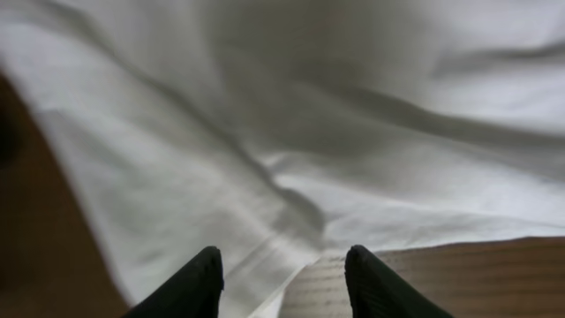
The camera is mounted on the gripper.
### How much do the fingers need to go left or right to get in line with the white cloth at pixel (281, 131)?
0.1 cm to the left

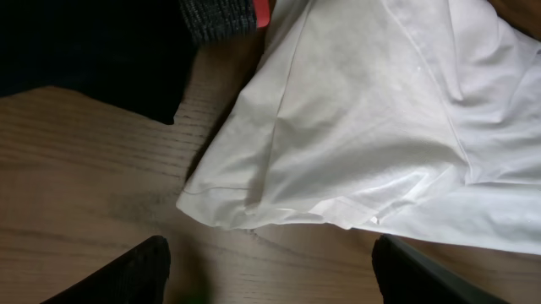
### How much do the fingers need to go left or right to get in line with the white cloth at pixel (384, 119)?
9.5 cm to the right

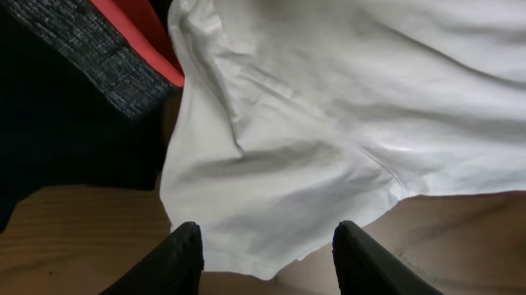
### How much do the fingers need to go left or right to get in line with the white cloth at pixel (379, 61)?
7.8 cm to the right

